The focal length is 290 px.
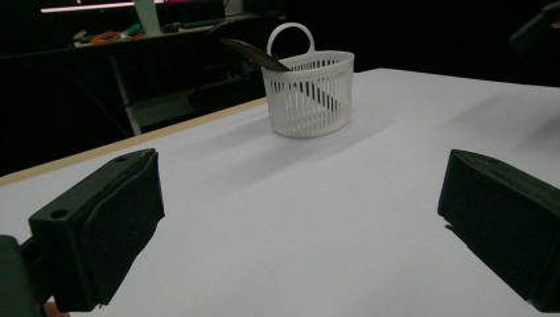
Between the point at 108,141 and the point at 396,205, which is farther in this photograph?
the point at 108,141

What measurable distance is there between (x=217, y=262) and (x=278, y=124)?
22.8 cm

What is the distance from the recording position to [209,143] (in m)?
0.42

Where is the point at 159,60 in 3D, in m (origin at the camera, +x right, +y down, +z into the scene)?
(-0.716, -0.585, 1.689)

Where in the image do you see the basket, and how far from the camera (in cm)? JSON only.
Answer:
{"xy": [311, 97], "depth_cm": 36.6}

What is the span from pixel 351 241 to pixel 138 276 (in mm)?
168

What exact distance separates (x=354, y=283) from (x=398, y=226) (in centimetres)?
7.1

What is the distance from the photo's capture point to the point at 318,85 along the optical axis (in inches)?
14.11

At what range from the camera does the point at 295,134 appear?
39.8 centimetres

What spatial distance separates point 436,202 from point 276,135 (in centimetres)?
23.3

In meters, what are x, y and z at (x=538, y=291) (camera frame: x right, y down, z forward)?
(0.059, 0.030, 0.066)

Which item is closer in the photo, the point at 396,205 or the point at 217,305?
the point at 217,305

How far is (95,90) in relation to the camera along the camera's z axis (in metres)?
1.57

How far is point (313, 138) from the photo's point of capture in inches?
15.94

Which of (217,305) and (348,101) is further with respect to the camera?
(348,101)

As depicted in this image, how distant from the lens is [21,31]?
50.24 inches

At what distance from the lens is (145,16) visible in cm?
119.4

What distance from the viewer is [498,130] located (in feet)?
1.24
